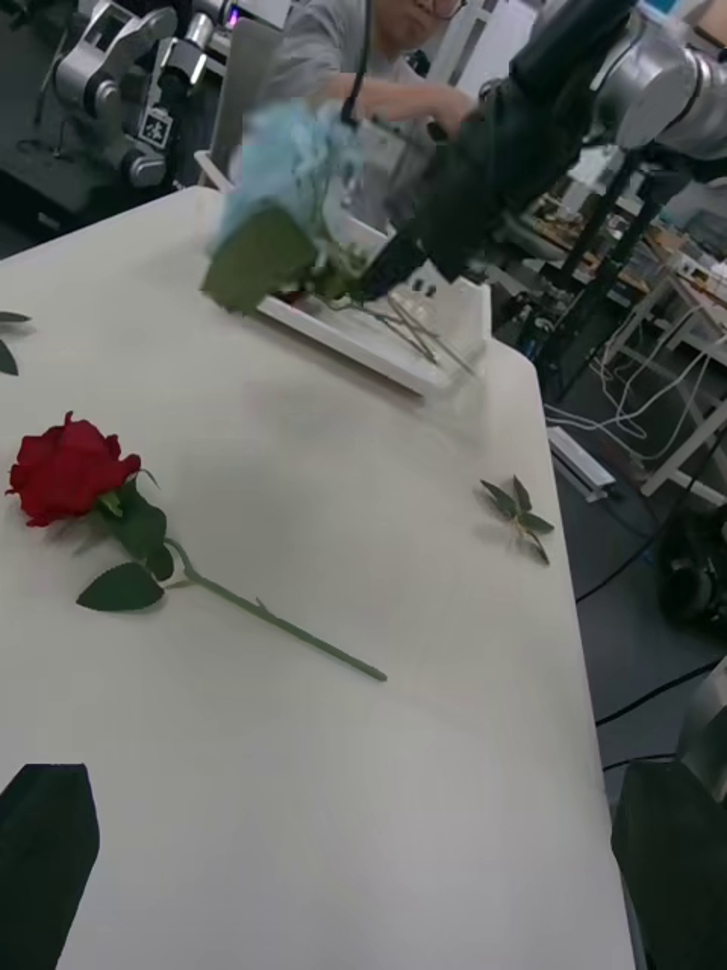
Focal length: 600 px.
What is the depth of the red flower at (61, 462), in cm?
40.7
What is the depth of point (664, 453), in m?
3.30
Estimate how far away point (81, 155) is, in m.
2.37
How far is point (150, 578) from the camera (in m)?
0.42
